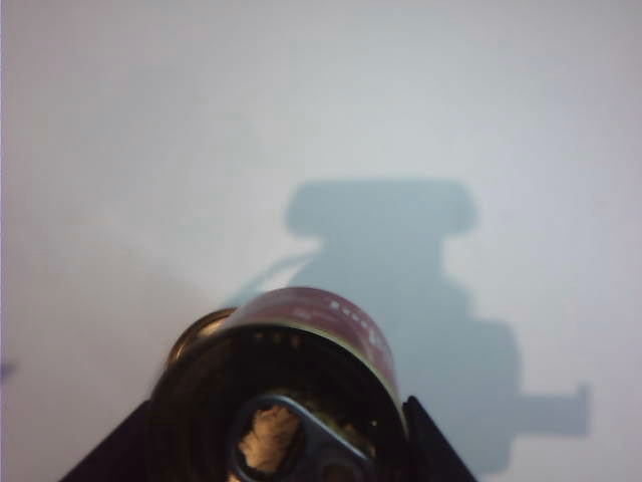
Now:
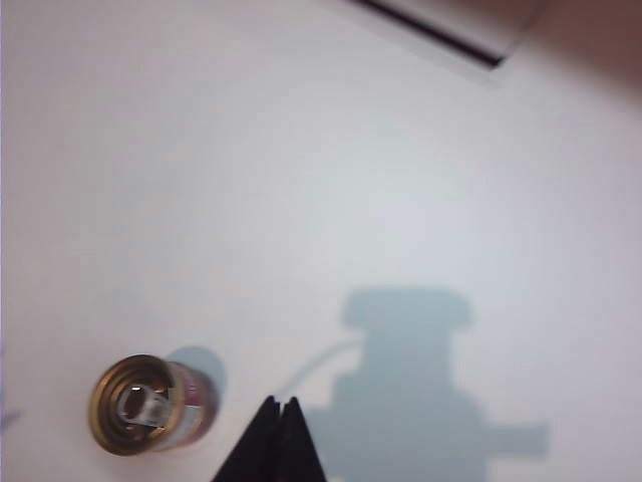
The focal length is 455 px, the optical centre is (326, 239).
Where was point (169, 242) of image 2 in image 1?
[197, 129]
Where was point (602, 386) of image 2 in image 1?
out of view
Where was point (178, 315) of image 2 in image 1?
[213, 241]
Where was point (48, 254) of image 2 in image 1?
[18, 138]
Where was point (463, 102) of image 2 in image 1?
out of view
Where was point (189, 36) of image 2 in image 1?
out of view
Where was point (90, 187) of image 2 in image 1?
[76, 37]
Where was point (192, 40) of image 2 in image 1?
out of view
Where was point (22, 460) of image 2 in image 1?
out of view
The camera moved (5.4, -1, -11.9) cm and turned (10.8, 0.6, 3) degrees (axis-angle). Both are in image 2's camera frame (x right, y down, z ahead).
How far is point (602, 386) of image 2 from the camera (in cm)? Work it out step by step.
In image 1: out of view, so can't triangulate
Depth ≈ 30.0 cm
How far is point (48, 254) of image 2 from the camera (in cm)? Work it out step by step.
In image 1: (18, 138)
Lens distortion: small
With the camera's turn undone = (18, 138) rotated by (-10.8, -0.6, -3) degrees = (15, 241)
Disparity in x = 15 − 48 = -33 px
Pixels from centre = 15 − 326 = -311 px
Depth = (focal length × move right − pixels from centre × move ahead) ÷ disparity = (455 × 5.4 − (-311) × (-11.9)) ÷ (-33) = (2457 − 3700.9) ÷ (-33) = -1243.9 ÷ (-33) = 37.7 cm
